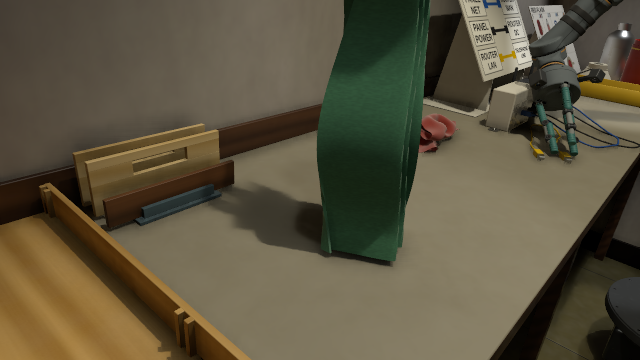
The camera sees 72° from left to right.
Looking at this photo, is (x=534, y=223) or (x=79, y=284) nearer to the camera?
(x=79, y=284)

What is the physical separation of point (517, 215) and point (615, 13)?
166.5 cm

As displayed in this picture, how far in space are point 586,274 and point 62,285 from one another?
2.165 metres

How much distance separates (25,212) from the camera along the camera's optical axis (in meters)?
0.621

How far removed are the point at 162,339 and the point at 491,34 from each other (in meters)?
1.191

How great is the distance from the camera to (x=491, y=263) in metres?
0.596

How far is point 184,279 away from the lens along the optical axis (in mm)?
528

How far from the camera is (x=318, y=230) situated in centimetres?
64.5

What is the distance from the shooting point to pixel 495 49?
125.9 centimetres

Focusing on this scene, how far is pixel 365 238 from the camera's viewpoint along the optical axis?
0.578 metres

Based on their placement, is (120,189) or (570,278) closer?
(120,189)

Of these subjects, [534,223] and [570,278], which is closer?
[534,223]

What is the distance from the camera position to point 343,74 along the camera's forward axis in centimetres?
53.5

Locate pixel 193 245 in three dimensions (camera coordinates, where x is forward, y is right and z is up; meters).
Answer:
(0.592, -0.169, -0.088)

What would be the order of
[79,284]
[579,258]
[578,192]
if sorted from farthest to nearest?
[579,258], [578,192], [79,284]

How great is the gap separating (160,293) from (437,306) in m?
0.305

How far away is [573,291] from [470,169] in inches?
54.32

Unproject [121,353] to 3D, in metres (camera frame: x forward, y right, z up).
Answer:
(0.414, -0.186, -0.162)

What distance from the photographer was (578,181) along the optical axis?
0.864 metres

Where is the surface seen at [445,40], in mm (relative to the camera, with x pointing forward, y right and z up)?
(1386, 393, 437)

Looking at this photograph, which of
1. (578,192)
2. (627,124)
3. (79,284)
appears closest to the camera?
(79,284)

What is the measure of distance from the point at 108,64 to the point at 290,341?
480mm

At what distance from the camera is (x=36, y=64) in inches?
22.91
